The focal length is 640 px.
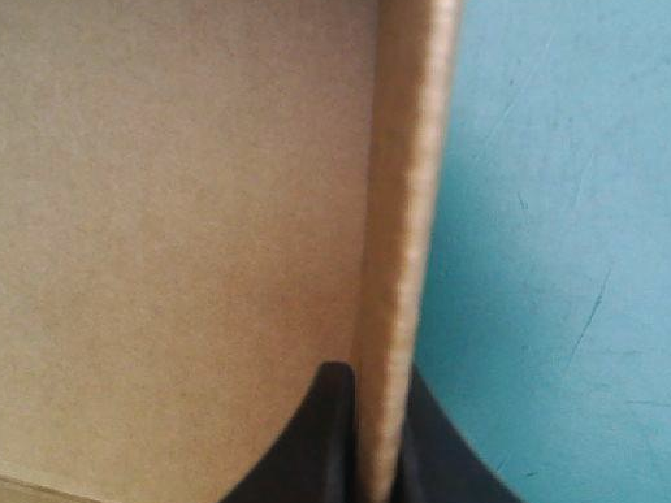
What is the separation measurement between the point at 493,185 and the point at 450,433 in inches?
8.24

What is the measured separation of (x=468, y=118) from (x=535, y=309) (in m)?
0.091

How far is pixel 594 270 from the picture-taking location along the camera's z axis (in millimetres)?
276

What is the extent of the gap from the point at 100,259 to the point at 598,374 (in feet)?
0.678

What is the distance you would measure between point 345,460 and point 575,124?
234 millimetres

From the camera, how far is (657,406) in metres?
0.270

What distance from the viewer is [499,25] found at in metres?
0.289

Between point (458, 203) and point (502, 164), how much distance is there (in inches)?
1.03

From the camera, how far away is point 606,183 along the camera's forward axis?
27.6 centimetres

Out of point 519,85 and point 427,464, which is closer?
point 427,464

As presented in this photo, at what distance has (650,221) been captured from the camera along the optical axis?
0.893 feet

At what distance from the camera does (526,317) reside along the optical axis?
0.282m

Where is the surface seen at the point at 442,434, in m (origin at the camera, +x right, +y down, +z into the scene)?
(0.015, 0.026, 0.092)

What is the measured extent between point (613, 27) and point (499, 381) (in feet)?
0.537

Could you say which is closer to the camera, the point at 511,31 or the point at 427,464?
the point at 427,464

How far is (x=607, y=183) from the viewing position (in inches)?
10.88

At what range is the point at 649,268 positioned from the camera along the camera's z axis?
27.2 cm

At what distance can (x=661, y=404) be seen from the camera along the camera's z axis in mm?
269

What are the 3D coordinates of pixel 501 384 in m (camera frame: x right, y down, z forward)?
(0.074, 0.059, 0.284)

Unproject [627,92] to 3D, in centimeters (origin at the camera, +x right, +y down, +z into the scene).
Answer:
(12.7, -6.9, 27.6)
